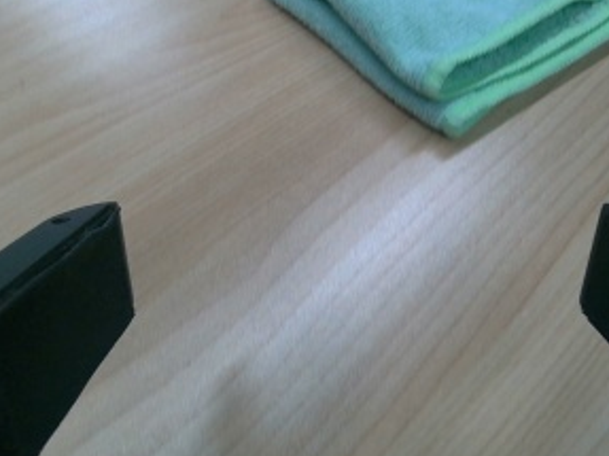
Input: Is it the point at 130,397 or the point at 204,111 that's farther from the camera?
Output: The point at 204,111
Input: depth of the point at 170,39
No need to be exact.
Output: 212 millimetres
Input: Assess if the point at 189,401 is at a larger distance from the camera than the point at 393,15. Answer yes or no.
Output: No
Input: How far is the point at 567,255 from me, looking through this camera? No need to be exact.
Output: 151 millimetres
Input: What's the depth of the point at 584,395 in this frame? No need to be exact.
Output: 130 millimetres
Input: Distance between the point at 189,401 and the point at 130,397 please
No need to be exact.
Output: 18 millimetres
